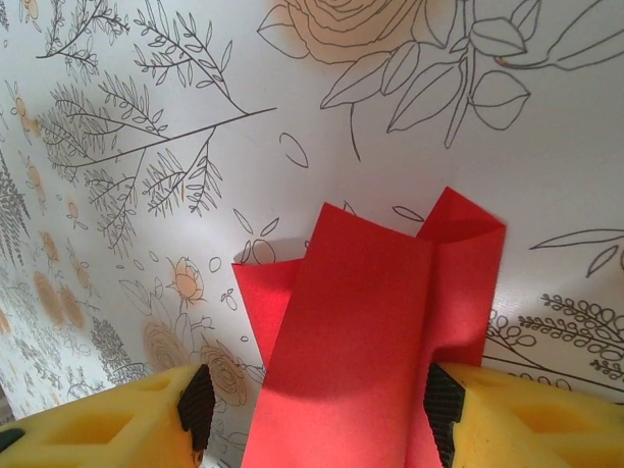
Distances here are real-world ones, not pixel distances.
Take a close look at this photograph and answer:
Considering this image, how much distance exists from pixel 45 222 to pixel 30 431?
20.0cm

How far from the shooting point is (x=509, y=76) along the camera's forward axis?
64 millimetres

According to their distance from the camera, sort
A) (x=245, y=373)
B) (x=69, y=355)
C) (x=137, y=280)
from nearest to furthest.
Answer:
1. (x=245, y=373)
2. (x=137, y=280)
3. (x=69, y=355)

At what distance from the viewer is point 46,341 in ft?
1.034

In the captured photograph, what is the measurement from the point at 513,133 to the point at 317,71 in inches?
1.69

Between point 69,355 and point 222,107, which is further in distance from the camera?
point 69,355

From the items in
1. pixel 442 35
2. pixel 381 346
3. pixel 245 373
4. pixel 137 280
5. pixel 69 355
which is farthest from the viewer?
pixel 69 355

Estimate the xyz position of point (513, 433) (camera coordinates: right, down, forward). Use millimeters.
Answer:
(31, 31, 60)

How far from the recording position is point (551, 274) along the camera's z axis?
2.76 inches

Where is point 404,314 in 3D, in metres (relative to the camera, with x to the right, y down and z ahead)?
(0.020, 0.018, 0.087)

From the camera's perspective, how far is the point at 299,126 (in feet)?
0.311

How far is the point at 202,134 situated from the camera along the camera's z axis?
0.386ft

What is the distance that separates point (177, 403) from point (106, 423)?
13 mm

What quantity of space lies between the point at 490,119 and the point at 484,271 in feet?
0.094

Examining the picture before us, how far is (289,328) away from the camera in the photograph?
103 mm

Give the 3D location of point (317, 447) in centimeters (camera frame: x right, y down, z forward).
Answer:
(0.2, 5.7, 10.6)

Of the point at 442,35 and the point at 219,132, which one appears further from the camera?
the point at 219,132

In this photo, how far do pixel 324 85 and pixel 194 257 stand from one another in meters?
0.081

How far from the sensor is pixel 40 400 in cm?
40.6

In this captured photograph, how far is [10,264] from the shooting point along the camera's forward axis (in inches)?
12.20

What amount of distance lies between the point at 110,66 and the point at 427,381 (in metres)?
0.142

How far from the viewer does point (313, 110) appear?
0.091 m

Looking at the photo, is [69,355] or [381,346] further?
[69,355]
